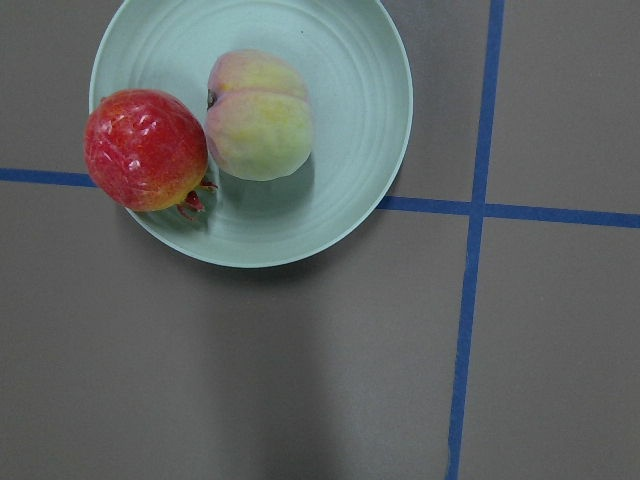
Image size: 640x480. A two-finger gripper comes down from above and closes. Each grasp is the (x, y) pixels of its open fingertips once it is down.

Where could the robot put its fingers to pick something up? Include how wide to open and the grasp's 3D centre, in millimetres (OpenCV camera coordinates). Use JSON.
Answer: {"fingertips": [[209, 168], [312, 75]], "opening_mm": 90, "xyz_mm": [-39, -76, 300]}

